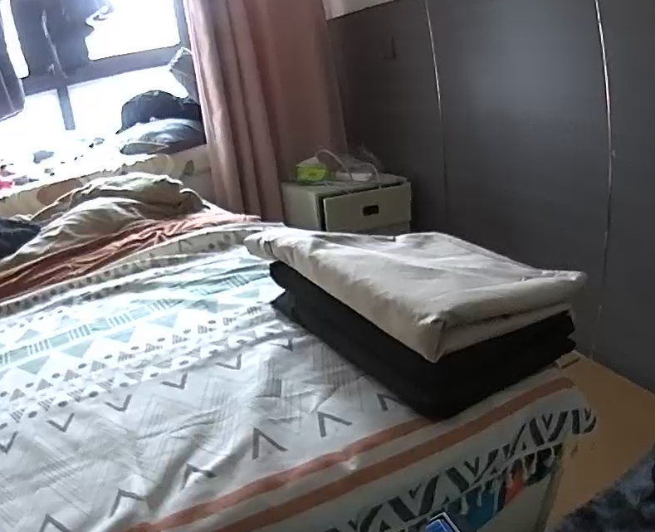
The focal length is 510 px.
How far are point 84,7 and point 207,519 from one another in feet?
7.917

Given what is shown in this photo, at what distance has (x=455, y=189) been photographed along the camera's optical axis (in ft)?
6.173

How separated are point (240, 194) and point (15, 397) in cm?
149.6

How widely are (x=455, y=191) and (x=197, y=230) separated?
1016 mm

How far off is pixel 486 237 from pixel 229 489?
1.537 meters

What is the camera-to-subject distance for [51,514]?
415 millimetres

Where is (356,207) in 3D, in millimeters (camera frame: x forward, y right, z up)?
(1949, 114, 224)

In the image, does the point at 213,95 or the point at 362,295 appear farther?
the point at 213,95

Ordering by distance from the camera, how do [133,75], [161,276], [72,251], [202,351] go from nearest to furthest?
[202,351] < [161,276] < [72,251] < [133,75]

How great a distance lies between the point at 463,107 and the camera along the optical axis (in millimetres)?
1739

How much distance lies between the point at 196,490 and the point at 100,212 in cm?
118.0

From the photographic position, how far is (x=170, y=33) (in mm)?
2766

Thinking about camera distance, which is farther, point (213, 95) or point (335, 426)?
point (213, 95)

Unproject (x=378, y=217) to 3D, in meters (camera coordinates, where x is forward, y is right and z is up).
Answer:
(2.001, 0.204, 0.190)

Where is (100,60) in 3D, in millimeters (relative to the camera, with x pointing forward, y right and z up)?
(2602, -1208, 1253)

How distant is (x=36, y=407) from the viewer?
0.604 m

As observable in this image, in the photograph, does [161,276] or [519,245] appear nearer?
[161,276]

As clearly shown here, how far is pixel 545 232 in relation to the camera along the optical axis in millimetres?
1553

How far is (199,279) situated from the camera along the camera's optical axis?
1.040 metres

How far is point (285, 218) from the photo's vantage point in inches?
83.45

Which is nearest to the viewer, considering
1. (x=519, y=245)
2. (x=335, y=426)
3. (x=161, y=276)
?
(x=335, y=426)

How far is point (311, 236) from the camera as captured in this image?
750mm

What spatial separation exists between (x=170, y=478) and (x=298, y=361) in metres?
0.256
